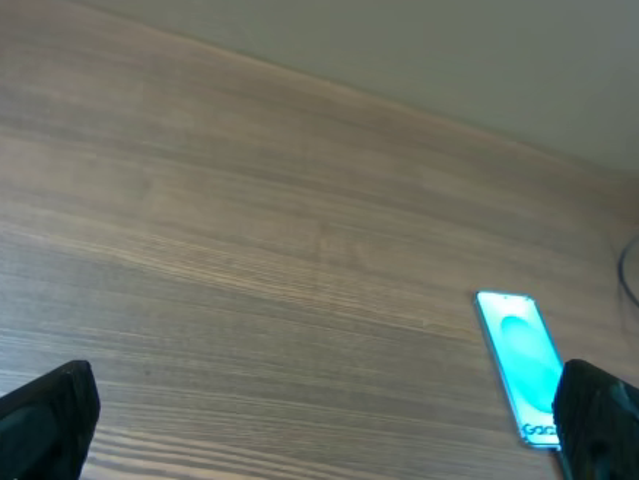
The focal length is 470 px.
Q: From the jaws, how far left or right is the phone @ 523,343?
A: 17.8 cm right
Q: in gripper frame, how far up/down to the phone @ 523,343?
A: 22.4 cm down
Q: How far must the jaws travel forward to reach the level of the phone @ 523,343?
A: 27.0 cm
